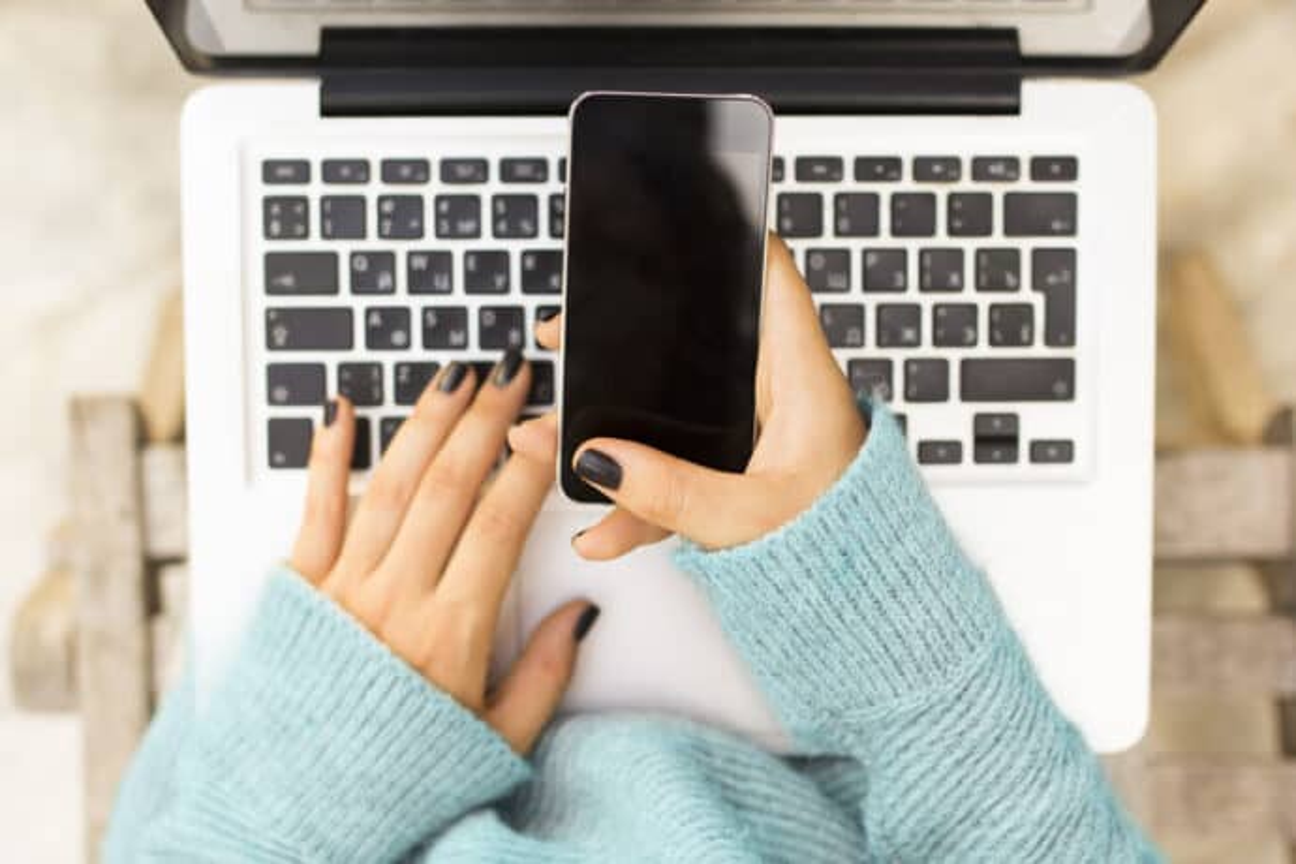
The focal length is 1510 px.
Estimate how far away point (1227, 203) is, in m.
0.650
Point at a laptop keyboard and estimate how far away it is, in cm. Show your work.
Location: (496, 250)
Endpoints: (254, 278), (1077, 301)
Apparent size = sqrt((1077 - 254)**2 + (301 - 278)**2) = 823 px
Actual size ~ 27.3 cm
Depth = focal length * actual size / apparent size = 1510 * 27.3 / 823 = 50.1 cm
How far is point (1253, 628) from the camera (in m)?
0.607
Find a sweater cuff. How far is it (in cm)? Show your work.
Location: (853, 594)
Endpoints: (752, 665), (947, 526)
Apparent size = sqrt((947 - 752)**2 + (665 - 526)**2) = 239 px
Actual size ~ 7.4 cm
Depth = focal length * actual size / apparent size = 1510 * 7.4 / 239 = 46.8 cm
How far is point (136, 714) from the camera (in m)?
0.610
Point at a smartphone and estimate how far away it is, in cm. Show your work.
Location: (663, 277)
Endpoints: (603, 498), (675, 96)
Apparent size = sqrt((675 - 603)**2 + (498 - 96)**2) = 408 px
Actual size ~ 12.5 cm
Depth = focal length * actual size / apparent size = 1510 * 12.5 / 408 = 46.3 cm
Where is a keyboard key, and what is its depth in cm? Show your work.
Location: (1018, 380)
Endpoints: (962, 380), (1075, 380)
Apparent size = 1075 - 962 = 113 px
Actual size ~ 3.8 cm
Depth = focal length * actual size / apparent size = 1510 * 3.8 / 113 = 50.8 cm
